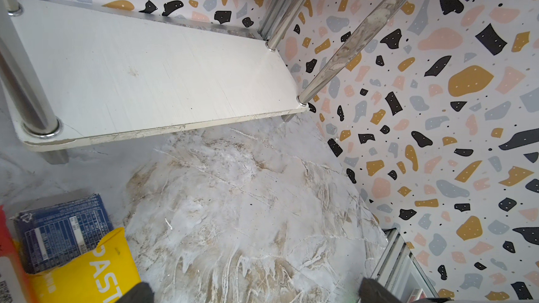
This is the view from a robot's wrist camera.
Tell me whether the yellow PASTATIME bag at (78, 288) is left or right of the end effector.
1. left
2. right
1
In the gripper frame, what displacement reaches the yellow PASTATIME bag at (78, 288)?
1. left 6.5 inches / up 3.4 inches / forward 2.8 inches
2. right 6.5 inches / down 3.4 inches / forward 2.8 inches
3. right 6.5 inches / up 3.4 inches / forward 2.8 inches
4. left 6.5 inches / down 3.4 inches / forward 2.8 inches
4
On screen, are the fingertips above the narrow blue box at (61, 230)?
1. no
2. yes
1
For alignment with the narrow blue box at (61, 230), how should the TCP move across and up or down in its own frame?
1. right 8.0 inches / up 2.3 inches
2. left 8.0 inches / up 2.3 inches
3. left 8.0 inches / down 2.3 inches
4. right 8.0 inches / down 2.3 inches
3
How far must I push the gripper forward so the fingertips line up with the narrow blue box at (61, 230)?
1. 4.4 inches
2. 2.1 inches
1
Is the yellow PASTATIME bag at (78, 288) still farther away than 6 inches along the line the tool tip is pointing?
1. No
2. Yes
1
